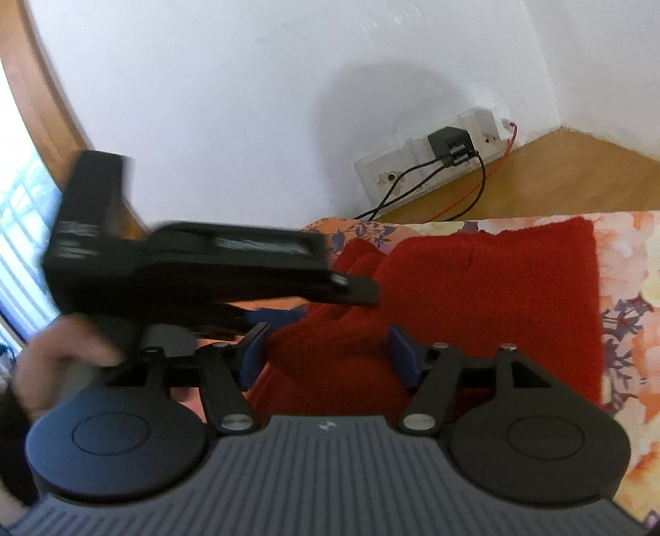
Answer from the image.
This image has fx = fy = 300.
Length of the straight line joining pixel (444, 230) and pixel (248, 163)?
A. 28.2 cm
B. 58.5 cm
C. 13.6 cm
A
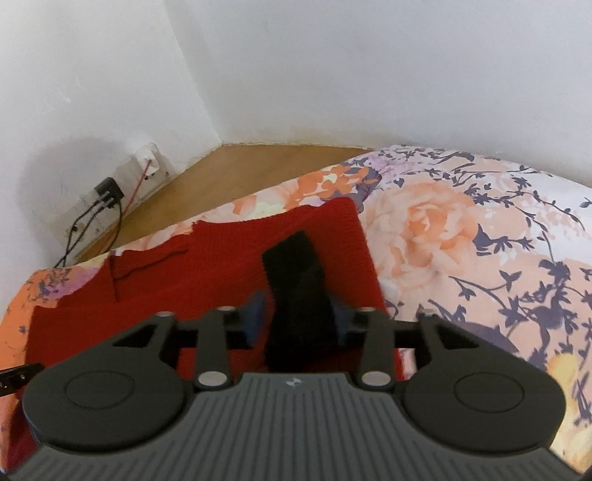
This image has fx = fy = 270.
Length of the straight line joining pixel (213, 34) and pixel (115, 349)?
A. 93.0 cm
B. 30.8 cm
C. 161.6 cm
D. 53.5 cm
D
